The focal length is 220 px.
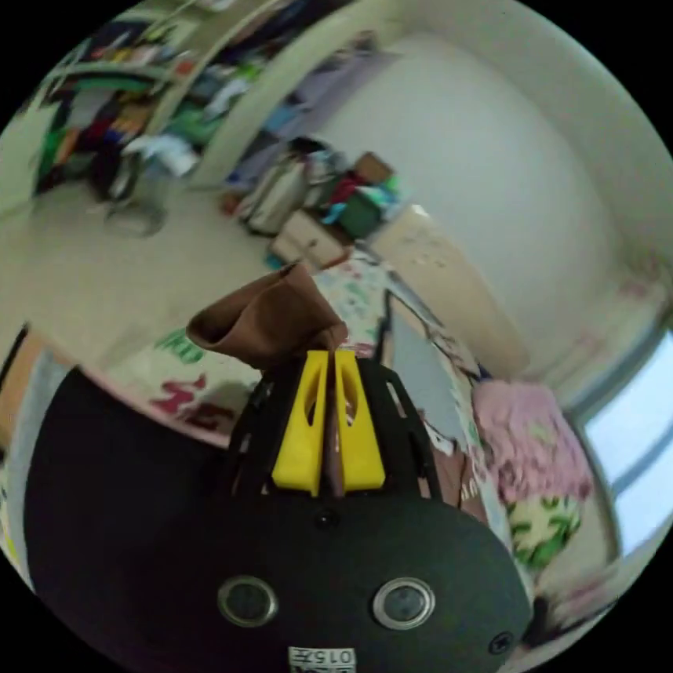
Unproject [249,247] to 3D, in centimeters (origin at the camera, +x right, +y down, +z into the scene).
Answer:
(-94.7, -98.6, 221.5)

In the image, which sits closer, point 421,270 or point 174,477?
point 174,477

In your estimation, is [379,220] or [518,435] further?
[379,220]

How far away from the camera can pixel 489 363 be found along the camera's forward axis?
2.683m

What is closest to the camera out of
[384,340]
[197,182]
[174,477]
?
[174,477]

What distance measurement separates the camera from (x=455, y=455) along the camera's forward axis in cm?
77.7

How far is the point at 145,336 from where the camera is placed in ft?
3.023

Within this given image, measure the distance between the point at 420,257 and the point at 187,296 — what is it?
2433 mm

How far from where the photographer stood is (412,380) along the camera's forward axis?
1.013 meters

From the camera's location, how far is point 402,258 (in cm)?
249.8

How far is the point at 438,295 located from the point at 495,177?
1.786m

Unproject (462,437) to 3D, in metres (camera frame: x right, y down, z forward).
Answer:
(0.690, 0.540, 1.014)

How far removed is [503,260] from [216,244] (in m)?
3.335

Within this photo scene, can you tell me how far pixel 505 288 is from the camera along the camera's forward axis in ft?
7.820

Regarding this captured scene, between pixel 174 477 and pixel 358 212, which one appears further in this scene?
pixel 358 212

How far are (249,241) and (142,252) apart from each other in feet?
4.138

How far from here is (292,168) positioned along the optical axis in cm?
195.1

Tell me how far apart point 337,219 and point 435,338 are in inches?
61.51

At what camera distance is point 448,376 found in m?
1.559

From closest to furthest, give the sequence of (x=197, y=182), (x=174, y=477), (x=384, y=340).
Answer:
(x=174, y=477), (x=384, y=340), (x=197, y=182)

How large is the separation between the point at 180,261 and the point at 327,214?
1.470 metres

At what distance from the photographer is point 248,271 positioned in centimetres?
192.0

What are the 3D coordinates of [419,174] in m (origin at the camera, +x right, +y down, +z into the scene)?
(1.006, -1.965, 2.160)
